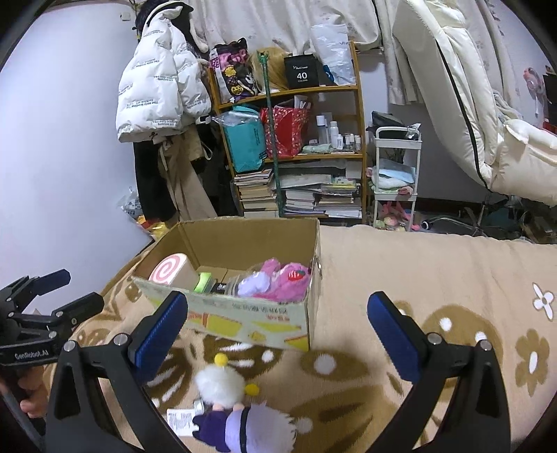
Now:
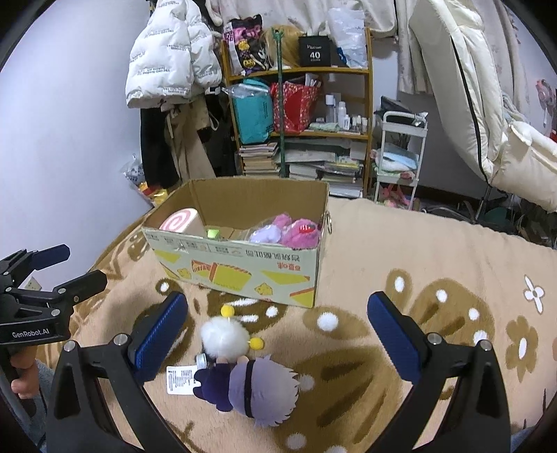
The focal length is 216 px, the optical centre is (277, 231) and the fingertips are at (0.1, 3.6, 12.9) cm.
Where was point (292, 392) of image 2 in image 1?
[289, 437]
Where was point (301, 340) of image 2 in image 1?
[298, 384]
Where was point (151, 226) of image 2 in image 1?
[141, 275]
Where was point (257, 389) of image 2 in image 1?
[252, 436]
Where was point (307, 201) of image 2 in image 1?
[298, 240]
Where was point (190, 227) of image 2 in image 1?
[179, 274]
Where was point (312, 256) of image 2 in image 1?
[300, 309]
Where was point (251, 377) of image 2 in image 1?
[246, 425]
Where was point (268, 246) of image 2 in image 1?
[254, 301]
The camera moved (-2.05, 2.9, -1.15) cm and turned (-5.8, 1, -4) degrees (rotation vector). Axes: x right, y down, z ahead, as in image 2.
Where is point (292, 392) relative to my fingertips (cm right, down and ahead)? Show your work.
Match in image 1: (289, 437)
Lens distortion: too large to triangulate
Estimated depth ~ 17.4 cm
Right of the camera ~ 1.6 cm
Down from the camera ~ 16.5 cm
Offset = (right, down, depth) - fingertips = (1.6, 16.5, 17.4) - (0.1, 3.6, 12.9) = (1.5, 12.9, 4.5) cm
Between the fingers? no
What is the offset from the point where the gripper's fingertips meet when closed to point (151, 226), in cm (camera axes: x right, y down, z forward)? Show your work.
Match in image 1: (141, 275)
Lens distortion: too large to triangulate
Estimated depth ~ 28.2 cm
Right of the camera ~ -18.7 cm
Down from the camera ~ -0.8 cm
Offset = (right, down, depth) - fingertips = (-18.7, -0.8, 28.2) - (0.1, 3.6, 12.9) = (-18.8, -4.4, 15.3) cm
Between the fingers? no
